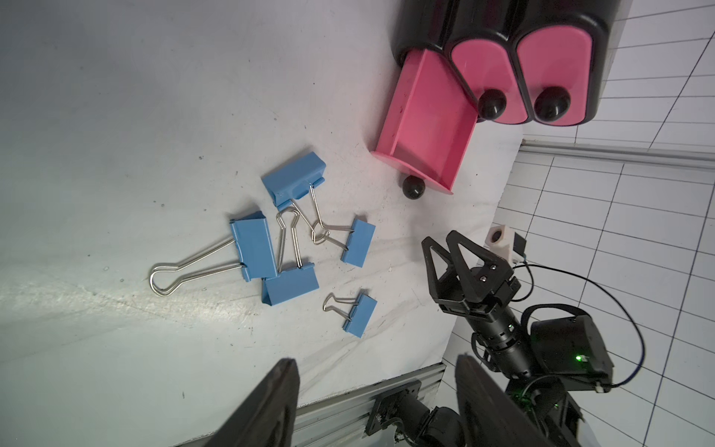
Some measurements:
The sideways and vertical offset from the gripper's axis to the boxy blue clip at (289,182) is 6.6cm left and 2.2cm up.
